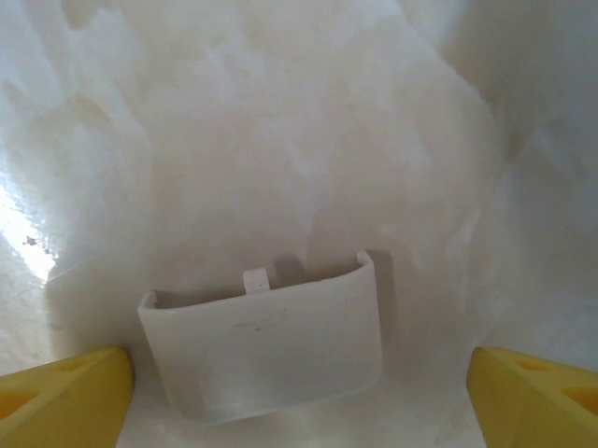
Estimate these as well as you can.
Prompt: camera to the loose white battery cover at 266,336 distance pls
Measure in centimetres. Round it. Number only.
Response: 8

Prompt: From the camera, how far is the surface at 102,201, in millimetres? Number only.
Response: 79

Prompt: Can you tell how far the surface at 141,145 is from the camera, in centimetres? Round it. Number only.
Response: 8

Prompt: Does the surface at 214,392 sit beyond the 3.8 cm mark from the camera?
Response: yes

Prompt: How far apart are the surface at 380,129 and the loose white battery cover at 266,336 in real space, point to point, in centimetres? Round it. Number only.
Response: 5

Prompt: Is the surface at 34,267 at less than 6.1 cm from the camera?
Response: no

